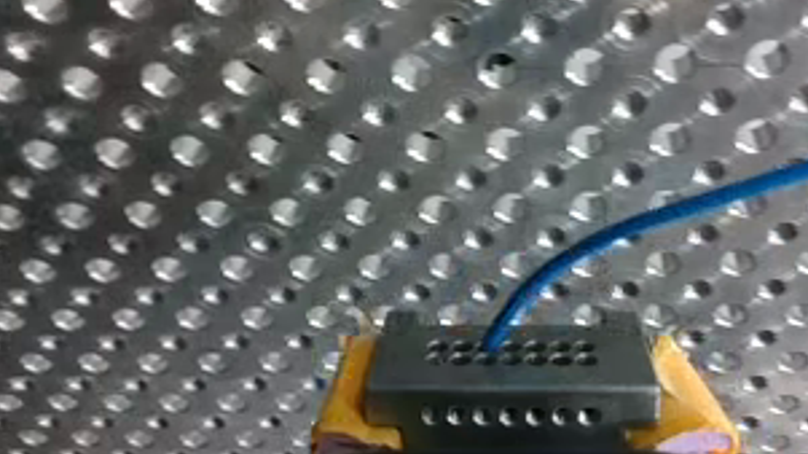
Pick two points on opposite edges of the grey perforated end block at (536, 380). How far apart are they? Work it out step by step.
Physical size ≈ 4.0 cm
Edges: (369, 380), (656, 380)
Size in the image = 656 − 369 = 287 px
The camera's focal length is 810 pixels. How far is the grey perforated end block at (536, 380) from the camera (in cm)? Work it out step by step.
Depth = focal length × physical size ÷ size in the image = 810 × 4.0 ÷ 287 = 11.3 cm
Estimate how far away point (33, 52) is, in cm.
19.0
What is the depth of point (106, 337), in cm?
25.6
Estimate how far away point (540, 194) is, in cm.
20.7
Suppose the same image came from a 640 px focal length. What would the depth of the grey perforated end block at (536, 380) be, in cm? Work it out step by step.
Depth = focal length × physical size ÷ size in the image = 640 × 4.0 ÷ 287 = 8.9 cm
